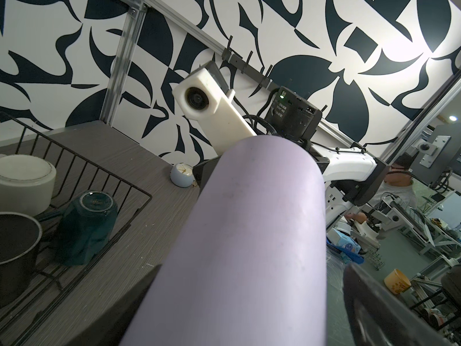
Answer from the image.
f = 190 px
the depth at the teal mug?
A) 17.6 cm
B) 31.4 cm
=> B
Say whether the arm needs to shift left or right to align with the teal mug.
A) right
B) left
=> B
